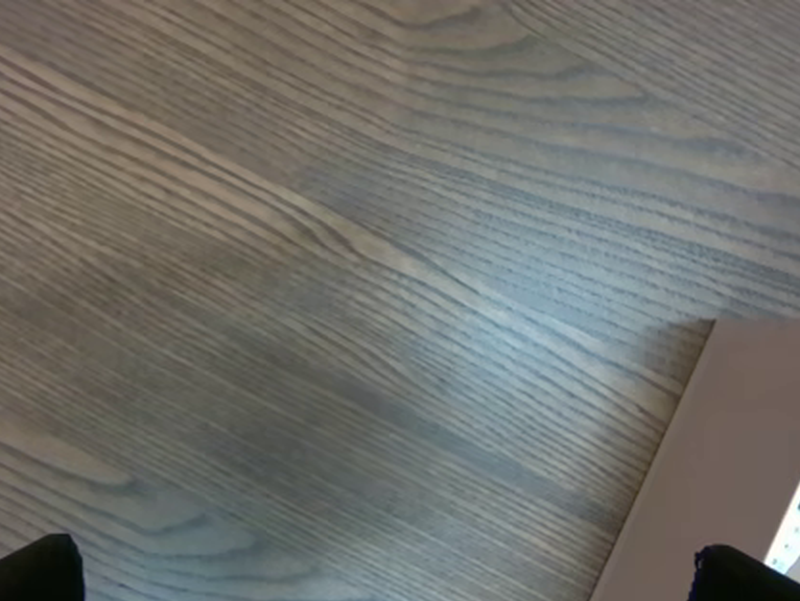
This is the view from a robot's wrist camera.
* **tool tip to the box seen at [779, 371]:** 21.9 cm
